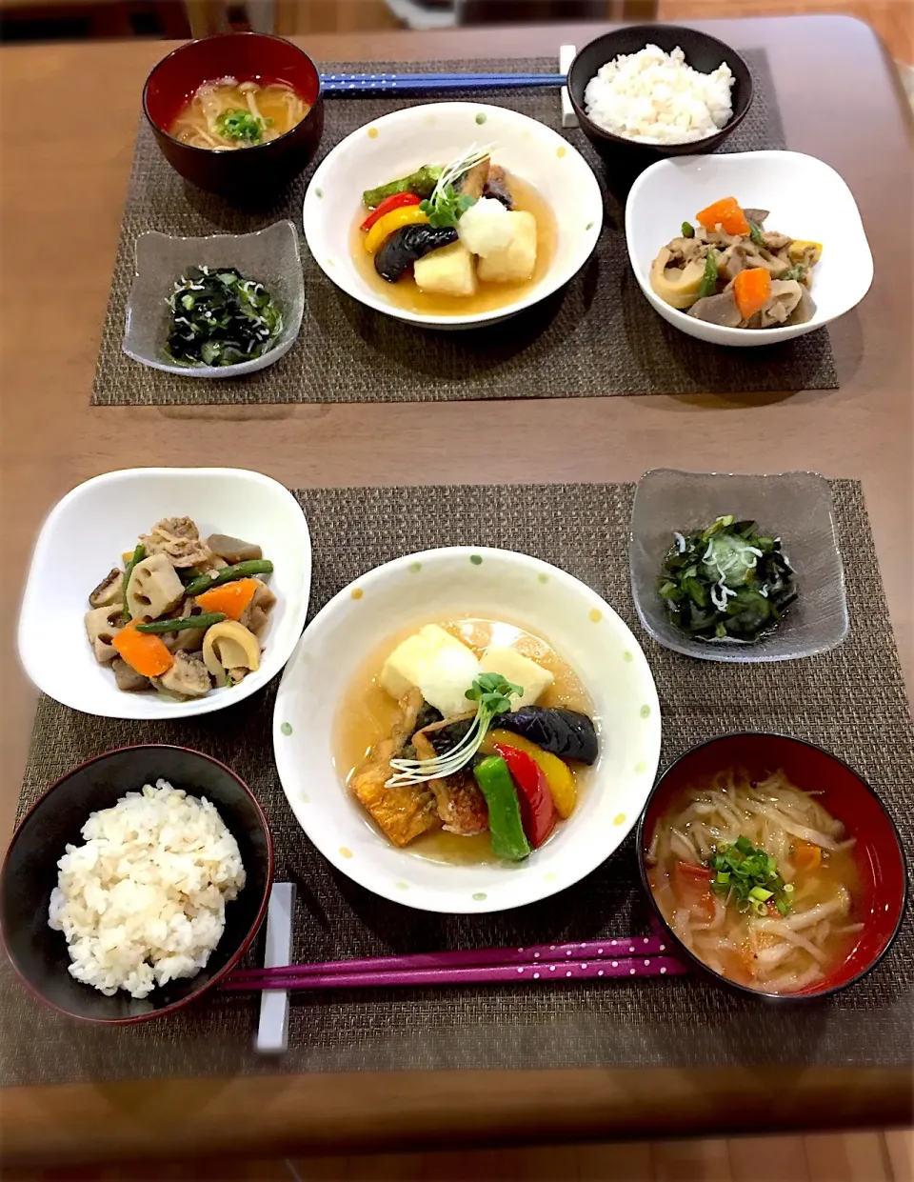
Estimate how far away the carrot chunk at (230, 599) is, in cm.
45.6
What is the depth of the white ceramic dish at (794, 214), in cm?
59.0
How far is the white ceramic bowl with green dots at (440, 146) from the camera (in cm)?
61.3
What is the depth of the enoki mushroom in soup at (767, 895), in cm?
40.0
